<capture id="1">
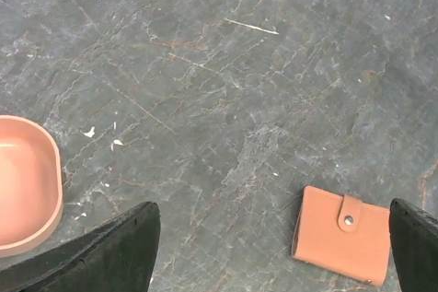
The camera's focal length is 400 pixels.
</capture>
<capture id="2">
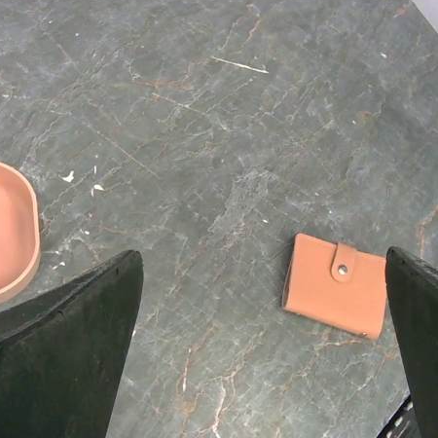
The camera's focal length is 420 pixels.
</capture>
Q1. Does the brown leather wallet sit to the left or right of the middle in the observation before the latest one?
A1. right

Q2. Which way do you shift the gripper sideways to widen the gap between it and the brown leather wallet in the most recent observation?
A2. left

